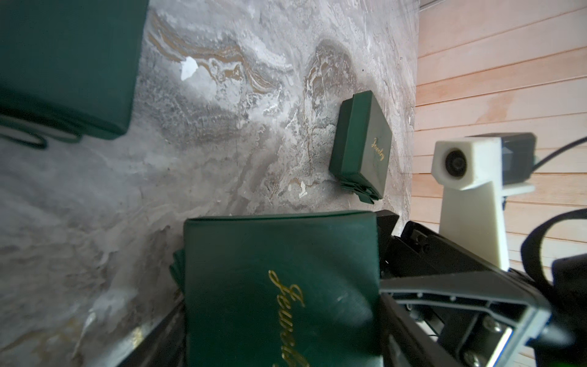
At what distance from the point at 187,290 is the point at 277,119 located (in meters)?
0.118

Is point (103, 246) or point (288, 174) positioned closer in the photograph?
point (103, 246)

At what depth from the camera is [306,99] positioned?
0.180m

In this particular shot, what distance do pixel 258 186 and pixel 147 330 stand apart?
0.295 ft

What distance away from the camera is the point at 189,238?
0.073 meters

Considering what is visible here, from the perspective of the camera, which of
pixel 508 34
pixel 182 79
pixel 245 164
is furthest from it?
pixel 508 34

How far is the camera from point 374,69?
302 mm

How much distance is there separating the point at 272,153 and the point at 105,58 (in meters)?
0.104

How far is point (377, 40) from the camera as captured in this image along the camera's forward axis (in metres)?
0.303

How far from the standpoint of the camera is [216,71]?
0.376 feet

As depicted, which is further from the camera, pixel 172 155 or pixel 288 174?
pixel 288 174

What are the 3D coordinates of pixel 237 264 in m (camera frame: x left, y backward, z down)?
(0.018, -0.074, 0.026)

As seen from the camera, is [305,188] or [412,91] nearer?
[305,188]

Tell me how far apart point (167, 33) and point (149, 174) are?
0.062 meters

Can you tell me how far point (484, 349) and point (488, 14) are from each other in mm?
717

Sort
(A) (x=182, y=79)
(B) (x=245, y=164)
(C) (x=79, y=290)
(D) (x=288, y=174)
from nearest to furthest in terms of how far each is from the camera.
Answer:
(C) (x=79, y=290)
(A) (x=182, y=79)
(B) (x=245, y=164)
(D) (x=288, y=174)

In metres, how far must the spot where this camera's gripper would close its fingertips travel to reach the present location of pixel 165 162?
0.085

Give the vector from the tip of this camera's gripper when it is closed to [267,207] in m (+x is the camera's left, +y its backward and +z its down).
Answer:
(0.015, -0.055, -0.037)

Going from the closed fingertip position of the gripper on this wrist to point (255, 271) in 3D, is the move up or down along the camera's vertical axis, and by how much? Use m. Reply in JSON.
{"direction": "up", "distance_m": 0.022}

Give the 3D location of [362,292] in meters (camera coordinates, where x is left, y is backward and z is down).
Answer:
(-0.029, -0.080, 0.038)

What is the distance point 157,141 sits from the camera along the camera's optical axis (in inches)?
3.72

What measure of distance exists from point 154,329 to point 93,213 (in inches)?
1.87

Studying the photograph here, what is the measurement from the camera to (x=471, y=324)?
0.345 ft

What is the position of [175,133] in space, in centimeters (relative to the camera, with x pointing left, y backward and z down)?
(5.5, -10.0, -2.5)

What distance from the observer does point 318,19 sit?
0.187 meters

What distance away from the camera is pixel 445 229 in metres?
0.157

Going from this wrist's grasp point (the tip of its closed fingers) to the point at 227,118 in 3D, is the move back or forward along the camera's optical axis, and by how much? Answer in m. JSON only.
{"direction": "forward", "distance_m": 0.026}
